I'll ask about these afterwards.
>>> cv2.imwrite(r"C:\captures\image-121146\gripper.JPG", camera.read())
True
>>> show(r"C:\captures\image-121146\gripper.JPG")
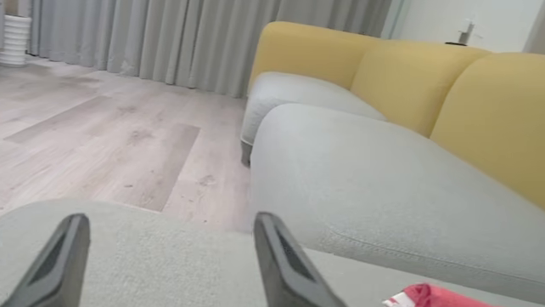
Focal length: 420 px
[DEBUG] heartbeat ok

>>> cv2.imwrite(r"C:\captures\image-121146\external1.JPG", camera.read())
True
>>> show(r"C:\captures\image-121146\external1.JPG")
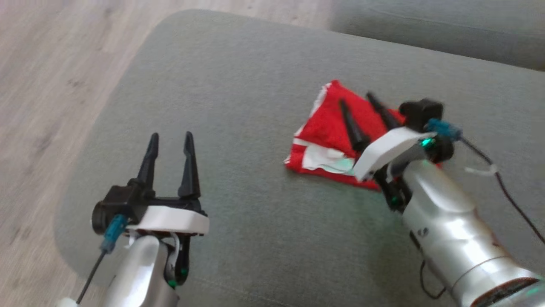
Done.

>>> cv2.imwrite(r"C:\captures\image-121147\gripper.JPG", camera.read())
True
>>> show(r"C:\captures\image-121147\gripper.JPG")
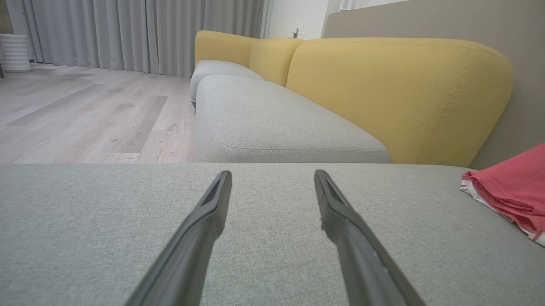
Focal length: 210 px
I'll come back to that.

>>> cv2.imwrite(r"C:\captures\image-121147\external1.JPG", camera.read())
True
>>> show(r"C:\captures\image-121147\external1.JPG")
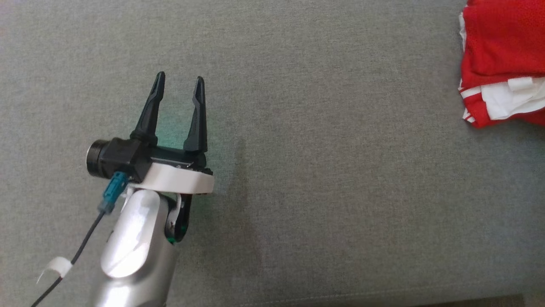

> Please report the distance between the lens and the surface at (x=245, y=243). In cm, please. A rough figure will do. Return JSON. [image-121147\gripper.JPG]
{"result_cm": 18}
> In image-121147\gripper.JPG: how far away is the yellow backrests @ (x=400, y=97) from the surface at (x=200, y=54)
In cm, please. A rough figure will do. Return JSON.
{"result_cm": 251}
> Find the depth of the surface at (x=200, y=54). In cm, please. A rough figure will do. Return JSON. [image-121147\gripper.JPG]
{"result_cm": 252}
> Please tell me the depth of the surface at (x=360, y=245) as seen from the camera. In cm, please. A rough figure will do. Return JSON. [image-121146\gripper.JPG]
{"result_cm": 62}
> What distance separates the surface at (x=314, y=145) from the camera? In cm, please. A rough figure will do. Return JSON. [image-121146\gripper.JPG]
{"result_cm": 102}
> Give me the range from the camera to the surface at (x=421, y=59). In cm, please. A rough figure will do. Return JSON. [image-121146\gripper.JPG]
{"result_cm": 194}
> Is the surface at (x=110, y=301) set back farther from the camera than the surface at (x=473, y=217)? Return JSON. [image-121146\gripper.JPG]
{"result": false}
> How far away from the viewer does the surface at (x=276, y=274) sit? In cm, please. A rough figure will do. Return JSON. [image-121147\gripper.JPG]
{"result_cm": 15}
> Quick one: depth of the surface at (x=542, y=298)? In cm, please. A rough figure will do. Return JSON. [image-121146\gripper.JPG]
{"result_cm": 65}
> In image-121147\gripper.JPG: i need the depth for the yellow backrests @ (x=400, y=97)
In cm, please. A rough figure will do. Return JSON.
{"result_cm": 66}
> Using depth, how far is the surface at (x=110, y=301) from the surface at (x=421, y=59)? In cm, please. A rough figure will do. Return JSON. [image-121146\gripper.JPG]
{"result_cm": 187}
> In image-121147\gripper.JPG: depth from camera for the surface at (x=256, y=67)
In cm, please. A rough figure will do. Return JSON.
{"result_cm": 216}
